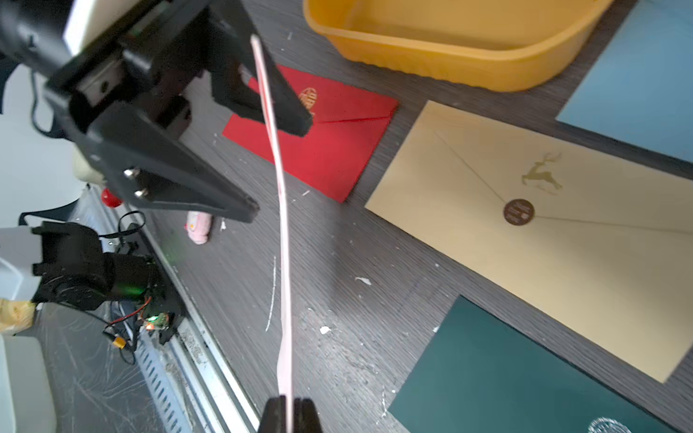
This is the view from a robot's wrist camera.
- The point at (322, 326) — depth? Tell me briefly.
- 0.315 m.
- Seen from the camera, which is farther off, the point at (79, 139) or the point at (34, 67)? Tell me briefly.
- The point at (34, 67) is farther.
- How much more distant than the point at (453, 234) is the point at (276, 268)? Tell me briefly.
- Approximately 0.074 m.
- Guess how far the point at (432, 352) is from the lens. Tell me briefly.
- Its depth is about 0.268 m.
